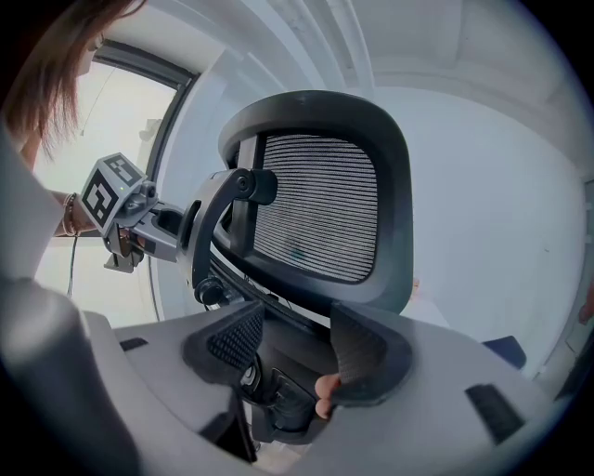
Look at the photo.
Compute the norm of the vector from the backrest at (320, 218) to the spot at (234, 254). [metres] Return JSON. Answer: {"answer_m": 0.085}
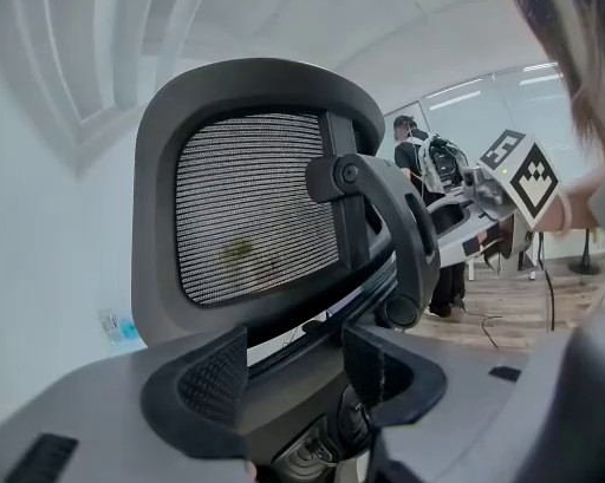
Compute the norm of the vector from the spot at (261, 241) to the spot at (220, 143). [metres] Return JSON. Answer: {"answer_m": 0.068}
